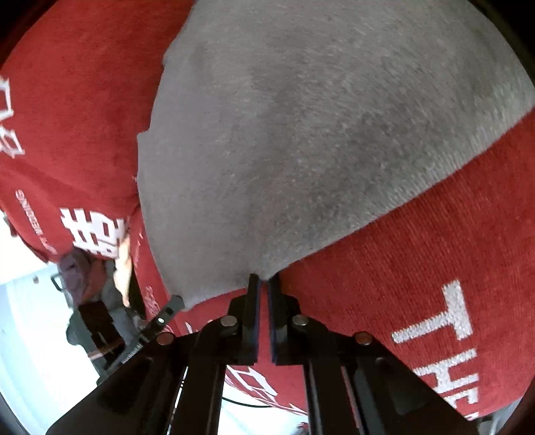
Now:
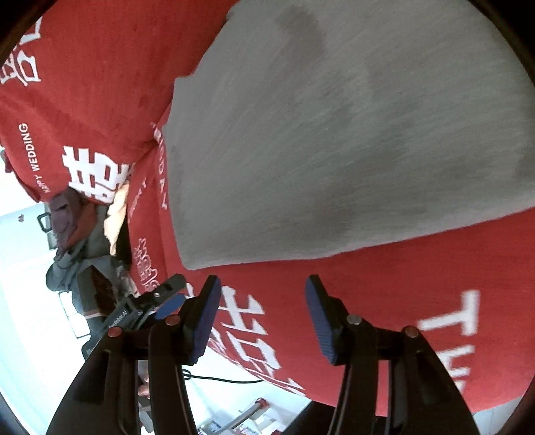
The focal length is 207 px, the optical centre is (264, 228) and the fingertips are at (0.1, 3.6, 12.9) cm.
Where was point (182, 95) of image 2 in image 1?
[145, 148]
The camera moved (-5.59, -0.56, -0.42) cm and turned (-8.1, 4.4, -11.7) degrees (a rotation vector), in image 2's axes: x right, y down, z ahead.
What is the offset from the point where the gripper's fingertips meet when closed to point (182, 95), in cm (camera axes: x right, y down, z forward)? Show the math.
In image 1: (145, 148)
Lens distortion: too large to triangulate
Depth ~ 22.1 cm
Right of the camera ~ -11.0 cm
Down from the camera ~ -17.8 cm
Offset = (right, down, depth) - fingertips = (-11.0, -17.8, 22.1) - (0.1, 3.6, 12.9) = (-11.1, -21.4, 9.2) cm
Would closing now pinch that exact spot? no
